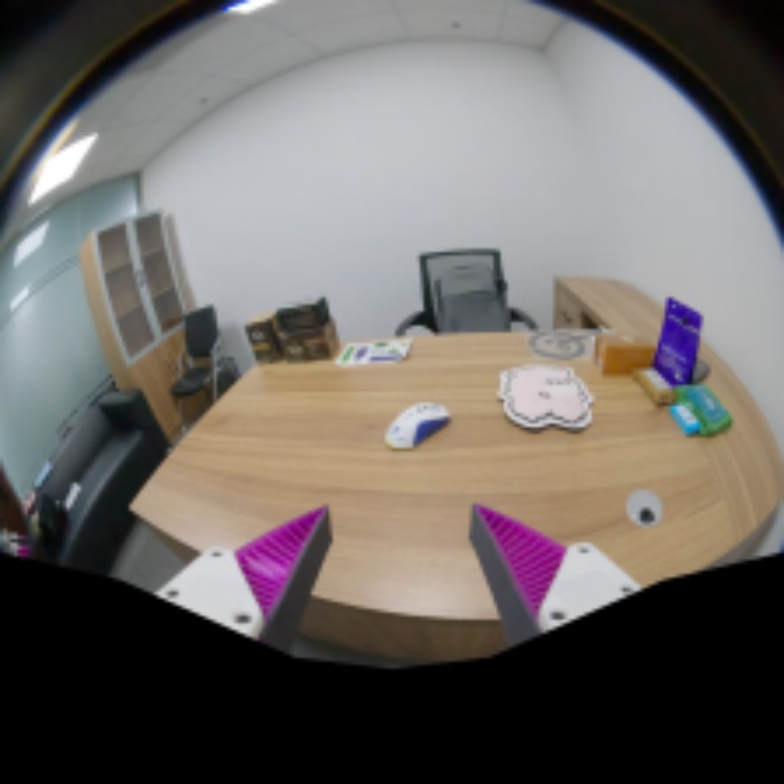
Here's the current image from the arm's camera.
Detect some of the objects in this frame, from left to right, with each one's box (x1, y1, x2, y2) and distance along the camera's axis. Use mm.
black chair: [172, 304, 224, 434]; 2325 mm
brown cardboard box: [245, 312, 284, 364]; 928 mm
brown cardboard box: [280, 318, 340, 364]; 894 mm
white printed paper: [336, 340, 413, 368]; 893 mm
white and blue computer mouse: [385, 402, 448, 448]; 527 mm
black chair: [396, 248, 539, 336]; 1408 mm
pink cloud-shaped mat: [497, 364, 592, 430]; 563 mm
orange box: [595, 332, 654, 374]; 556 mm

